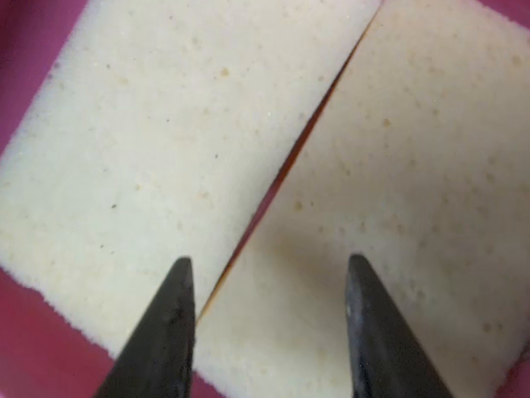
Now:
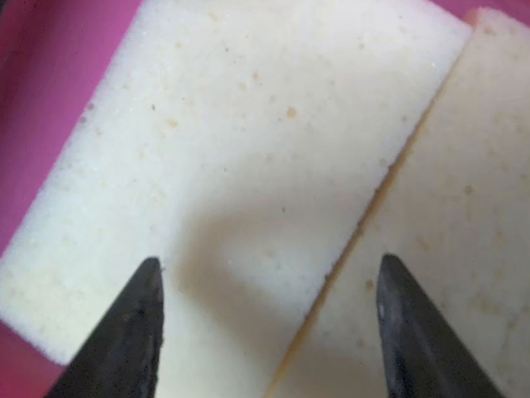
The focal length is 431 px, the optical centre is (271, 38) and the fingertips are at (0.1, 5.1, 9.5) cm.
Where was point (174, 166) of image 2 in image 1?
[125, 117]
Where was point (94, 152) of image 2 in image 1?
[58, 104]
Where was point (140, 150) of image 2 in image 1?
[97, 103]
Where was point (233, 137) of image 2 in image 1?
[175, 93]
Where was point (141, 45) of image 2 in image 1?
[99, 13]
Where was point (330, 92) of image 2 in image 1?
[257, 55]
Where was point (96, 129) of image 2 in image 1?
[60, 84]
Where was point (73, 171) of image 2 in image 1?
[40, 120]
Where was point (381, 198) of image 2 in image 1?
[301, 146]
